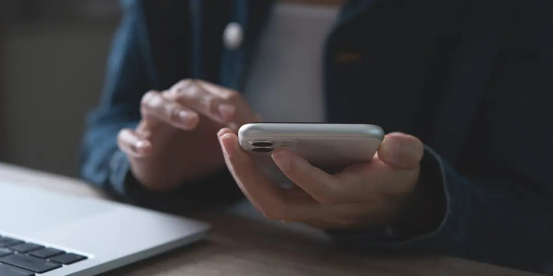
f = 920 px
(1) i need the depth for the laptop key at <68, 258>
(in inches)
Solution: ~18.1in
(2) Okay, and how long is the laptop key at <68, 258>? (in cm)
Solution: ~1.8cm
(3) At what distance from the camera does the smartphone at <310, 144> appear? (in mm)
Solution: ~450mm
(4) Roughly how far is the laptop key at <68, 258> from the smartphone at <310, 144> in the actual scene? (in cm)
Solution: ~13.3cm
